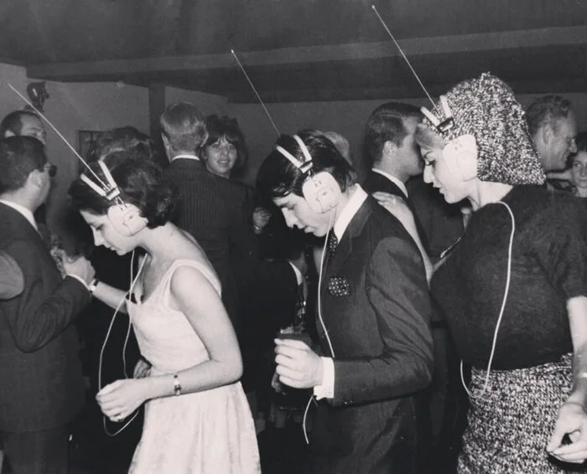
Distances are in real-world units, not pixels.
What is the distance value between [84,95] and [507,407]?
6598 mm

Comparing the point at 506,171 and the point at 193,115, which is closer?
the point at 506,171

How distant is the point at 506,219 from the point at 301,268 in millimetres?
2421

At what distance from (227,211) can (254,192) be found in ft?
1.18

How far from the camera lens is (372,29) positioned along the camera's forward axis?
4.71m

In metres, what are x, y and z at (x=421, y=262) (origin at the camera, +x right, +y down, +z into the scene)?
(0.34, 0.07, 1.61)

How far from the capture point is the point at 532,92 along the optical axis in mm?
7816

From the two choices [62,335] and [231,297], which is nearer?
[62,335]

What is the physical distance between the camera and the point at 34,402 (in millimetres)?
2285

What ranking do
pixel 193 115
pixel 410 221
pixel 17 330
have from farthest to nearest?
pixel 193 115, pixel 410 221, pixel 17 330

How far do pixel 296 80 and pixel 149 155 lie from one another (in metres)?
4.57

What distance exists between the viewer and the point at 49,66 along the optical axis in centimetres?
635

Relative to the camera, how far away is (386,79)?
7.00 m

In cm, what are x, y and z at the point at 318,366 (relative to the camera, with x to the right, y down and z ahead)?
(6, 33, 152)

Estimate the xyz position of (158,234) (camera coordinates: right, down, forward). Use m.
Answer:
(-0.45, -0.01, 2.02)

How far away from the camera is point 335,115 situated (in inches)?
360

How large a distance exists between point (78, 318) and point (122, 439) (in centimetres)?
86

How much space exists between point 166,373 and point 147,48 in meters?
4.40

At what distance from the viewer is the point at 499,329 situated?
57.6 inches

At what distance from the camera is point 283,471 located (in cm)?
358

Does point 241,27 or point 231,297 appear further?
point 241,27

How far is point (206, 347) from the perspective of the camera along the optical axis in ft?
6.07

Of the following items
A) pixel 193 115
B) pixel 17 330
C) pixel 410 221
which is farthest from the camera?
pixel 193 115
